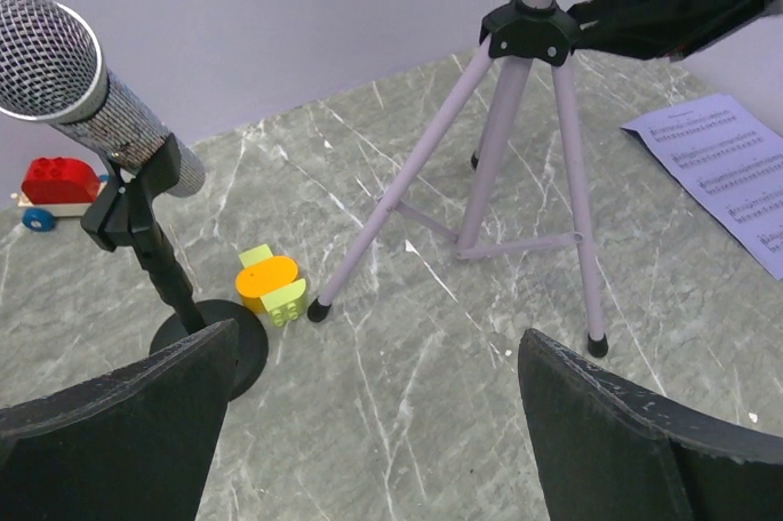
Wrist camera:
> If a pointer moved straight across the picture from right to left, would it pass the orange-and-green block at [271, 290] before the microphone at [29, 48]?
Yes.
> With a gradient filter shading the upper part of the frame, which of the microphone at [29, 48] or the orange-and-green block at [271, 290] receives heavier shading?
The microphone.
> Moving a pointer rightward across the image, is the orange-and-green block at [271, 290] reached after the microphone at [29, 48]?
Yes.
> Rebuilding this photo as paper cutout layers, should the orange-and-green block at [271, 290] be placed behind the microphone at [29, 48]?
Yes.
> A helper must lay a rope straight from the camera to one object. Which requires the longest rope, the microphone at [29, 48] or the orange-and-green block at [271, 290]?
The orange-and-green block.
